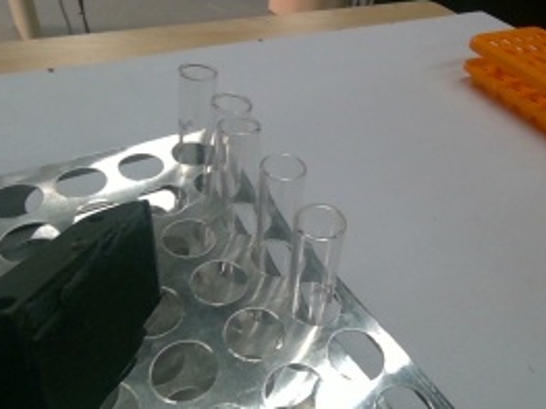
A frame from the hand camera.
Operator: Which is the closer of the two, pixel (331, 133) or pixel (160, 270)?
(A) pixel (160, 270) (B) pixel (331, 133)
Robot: (A) pixel (160, 270)
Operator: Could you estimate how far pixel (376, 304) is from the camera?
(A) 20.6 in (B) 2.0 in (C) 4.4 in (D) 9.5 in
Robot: (D) 9.5 in
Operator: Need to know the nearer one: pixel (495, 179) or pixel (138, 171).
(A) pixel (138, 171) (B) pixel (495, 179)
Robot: (A) pixel (138, 171)
